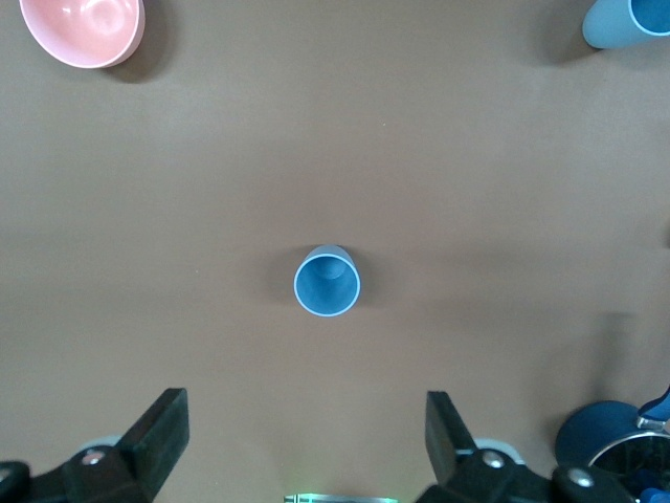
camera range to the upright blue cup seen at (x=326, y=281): 22.7in
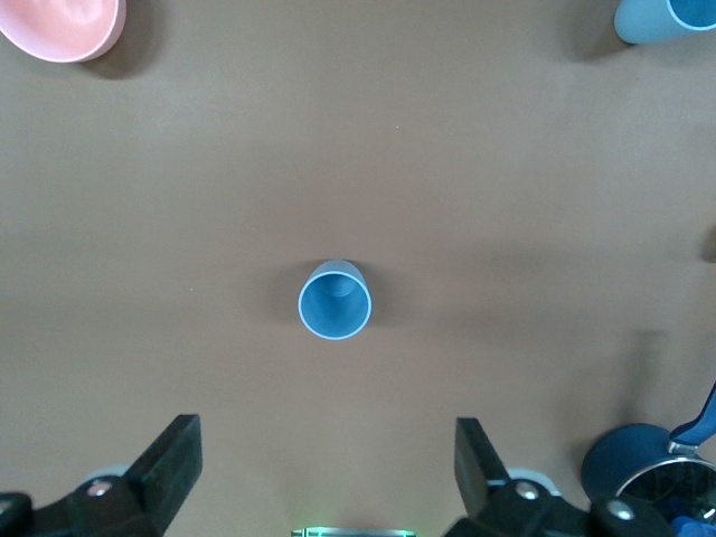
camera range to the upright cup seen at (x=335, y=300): 22.0in
